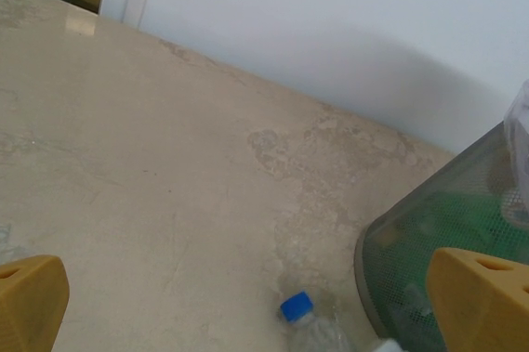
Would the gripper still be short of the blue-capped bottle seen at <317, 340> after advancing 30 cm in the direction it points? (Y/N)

N

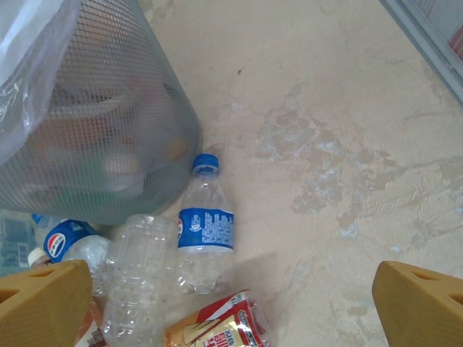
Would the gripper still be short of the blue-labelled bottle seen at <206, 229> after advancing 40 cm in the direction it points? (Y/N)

N

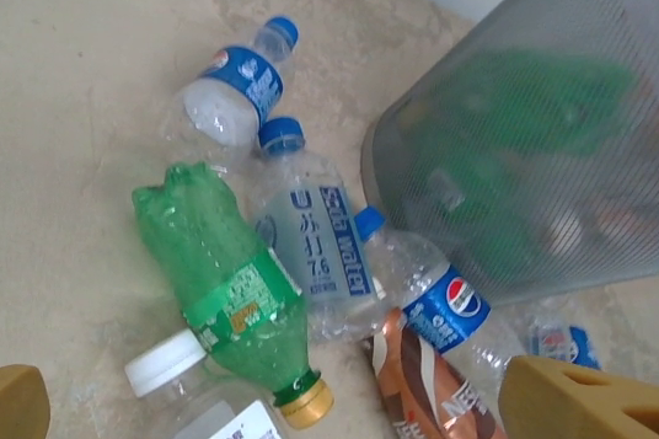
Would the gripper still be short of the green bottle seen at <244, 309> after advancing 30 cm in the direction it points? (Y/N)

N

